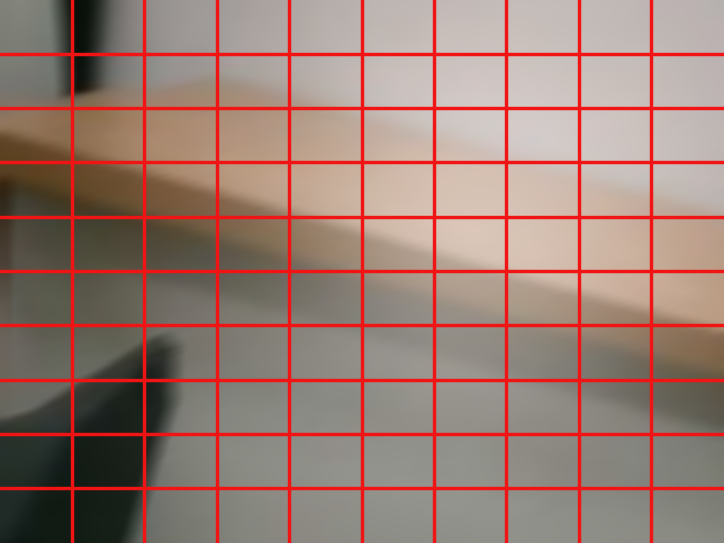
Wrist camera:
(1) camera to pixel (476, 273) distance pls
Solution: 26.6 centimeters
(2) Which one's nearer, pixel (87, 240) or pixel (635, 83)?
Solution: pixel (87, 240)
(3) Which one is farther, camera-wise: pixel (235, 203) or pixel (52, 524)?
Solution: pixel (235, 203)
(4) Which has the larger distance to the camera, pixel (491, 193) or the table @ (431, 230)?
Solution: pixel (491, 193)
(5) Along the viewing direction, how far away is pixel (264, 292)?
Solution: 29.3 centimeters
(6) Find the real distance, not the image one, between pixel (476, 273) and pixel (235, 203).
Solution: 8.3 centimeters
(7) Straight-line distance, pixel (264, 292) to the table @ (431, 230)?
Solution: 6.2 centimeters
